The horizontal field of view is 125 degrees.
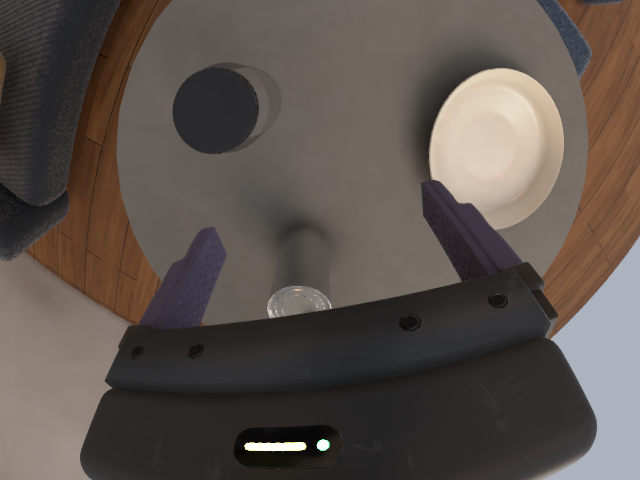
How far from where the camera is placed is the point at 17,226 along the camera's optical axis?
0.643 metres

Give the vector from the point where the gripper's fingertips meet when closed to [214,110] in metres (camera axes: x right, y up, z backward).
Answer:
(-0.087, 0.098, -0.067)

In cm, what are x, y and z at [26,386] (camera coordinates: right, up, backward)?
(-146.6, -73.2, -80.1)

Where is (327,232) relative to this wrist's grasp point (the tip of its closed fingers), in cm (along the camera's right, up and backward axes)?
(1.2, 0.0, -27.4)

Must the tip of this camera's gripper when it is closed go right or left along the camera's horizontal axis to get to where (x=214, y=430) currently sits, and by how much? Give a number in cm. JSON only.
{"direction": "left", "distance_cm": 1.8}

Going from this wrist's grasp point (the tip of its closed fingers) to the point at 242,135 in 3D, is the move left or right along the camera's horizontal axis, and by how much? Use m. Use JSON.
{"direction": "left", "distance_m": 0.064}

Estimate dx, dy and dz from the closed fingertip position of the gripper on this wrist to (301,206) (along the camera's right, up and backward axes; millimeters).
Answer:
(-24, 36, -253)

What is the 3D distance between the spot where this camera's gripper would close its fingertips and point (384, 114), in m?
0.254

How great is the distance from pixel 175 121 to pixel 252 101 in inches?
2.86

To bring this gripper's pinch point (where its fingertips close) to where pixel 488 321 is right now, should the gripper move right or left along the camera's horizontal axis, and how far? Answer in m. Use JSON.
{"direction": "right", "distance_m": 0.036}

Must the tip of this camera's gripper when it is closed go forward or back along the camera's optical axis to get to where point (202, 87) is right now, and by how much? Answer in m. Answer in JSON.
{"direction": "forward", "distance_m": 0.057}

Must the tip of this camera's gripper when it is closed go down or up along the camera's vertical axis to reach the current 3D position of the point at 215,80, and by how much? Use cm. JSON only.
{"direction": "up", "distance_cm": 12.1}

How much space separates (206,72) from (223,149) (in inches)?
2.74

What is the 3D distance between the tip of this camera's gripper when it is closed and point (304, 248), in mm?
213

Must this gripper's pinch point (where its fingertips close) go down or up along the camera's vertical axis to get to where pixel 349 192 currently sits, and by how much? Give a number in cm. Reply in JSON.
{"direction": "up", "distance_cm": 5.4}

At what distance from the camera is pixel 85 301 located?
1.402 metres

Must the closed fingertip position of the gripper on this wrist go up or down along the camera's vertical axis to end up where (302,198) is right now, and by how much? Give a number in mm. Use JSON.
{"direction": "up", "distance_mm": 46}

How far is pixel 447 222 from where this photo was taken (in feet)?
0.366

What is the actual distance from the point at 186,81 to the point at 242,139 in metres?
0.073

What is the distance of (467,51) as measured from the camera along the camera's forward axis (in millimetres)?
292
